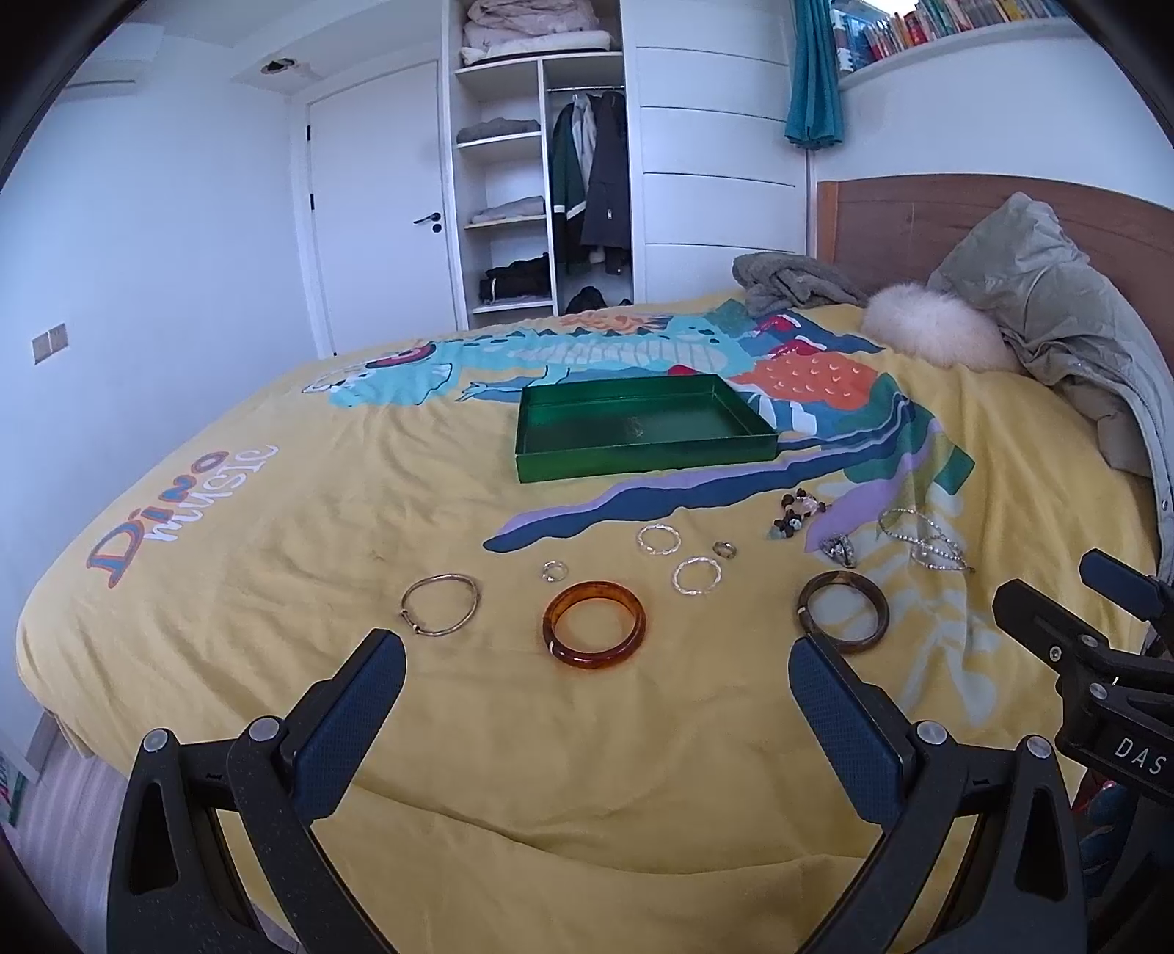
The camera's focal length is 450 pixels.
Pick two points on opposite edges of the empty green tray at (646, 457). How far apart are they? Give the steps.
Physical size ~ 31.4 cm
Edges: (516, 435), (756, 413)
Size in the image = sqrt((756 - 516)**2 + (435 - 413)**2) = 241 px
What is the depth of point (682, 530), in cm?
40.8
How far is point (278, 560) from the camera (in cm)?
37.5
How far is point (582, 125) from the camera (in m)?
1.371
